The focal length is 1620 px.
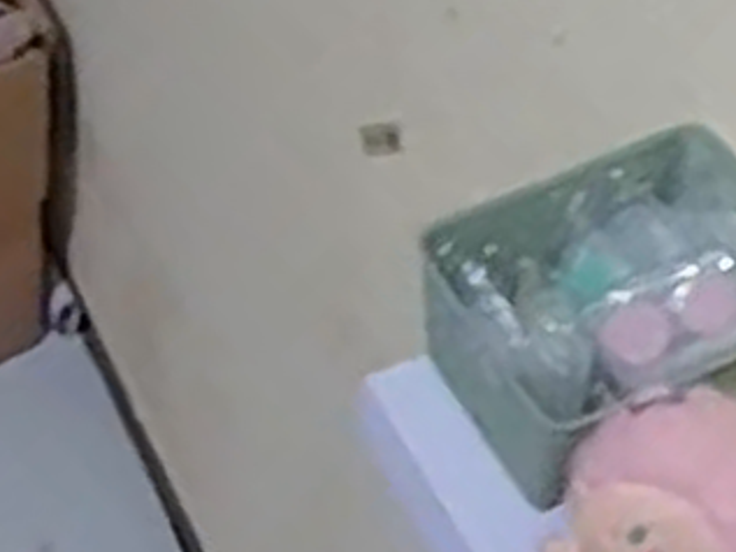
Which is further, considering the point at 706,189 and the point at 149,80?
the point at 149,80

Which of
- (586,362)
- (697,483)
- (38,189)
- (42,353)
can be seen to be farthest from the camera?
(42,353)

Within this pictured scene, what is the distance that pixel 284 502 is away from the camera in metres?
1.634

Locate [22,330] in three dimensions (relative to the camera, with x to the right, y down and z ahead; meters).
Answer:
(-0.373, 0.059, 1.724)

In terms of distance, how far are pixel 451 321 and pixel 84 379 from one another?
1.141m

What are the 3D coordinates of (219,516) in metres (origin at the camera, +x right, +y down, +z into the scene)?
(-0.155, 0.251, 1.682)

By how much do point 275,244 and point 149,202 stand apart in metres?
0.154

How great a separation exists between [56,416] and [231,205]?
299 millimetres

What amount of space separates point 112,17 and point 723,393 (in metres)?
1.197

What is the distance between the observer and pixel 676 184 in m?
0.692

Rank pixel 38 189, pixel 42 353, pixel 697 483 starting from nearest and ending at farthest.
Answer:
pixel 697 483 → pixel 38 189 → pixel 42 353

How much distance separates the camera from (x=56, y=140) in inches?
60.18

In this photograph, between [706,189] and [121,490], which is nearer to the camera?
[706,189]

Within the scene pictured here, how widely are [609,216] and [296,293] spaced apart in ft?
3.335

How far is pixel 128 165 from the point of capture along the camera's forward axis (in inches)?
68.10

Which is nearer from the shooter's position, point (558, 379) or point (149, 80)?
point (558, 379)

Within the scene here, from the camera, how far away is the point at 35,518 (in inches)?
65.37

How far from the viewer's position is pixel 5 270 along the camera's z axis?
1.623 meters

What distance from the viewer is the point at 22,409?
1724 mm

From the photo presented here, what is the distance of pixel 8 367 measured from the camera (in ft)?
5.741

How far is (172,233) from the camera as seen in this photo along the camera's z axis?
5.552ft

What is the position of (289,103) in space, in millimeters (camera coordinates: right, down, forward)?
(-78, -170, 1596)

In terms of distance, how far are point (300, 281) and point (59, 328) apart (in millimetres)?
305
